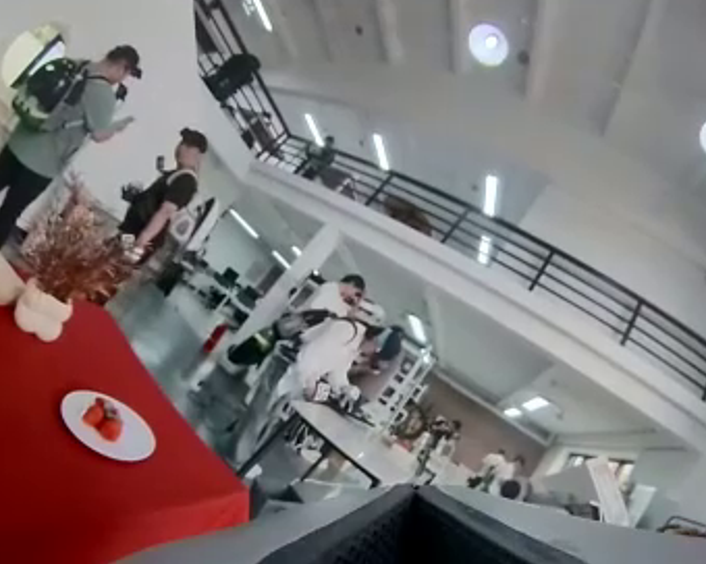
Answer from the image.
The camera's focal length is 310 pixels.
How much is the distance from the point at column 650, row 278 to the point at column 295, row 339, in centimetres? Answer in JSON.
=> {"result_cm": 414.5}
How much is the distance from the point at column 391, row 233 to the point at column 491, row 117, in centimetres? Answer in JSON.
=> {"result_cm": 251.5}
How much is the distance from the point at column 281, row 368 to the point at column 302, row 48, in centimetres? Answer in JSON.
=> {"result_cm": 603.7}
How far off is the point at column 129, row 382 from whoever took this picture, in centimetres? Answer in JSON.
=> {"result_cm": 57.0}
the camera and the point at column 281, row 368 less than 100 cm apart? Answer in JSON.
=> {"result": false}
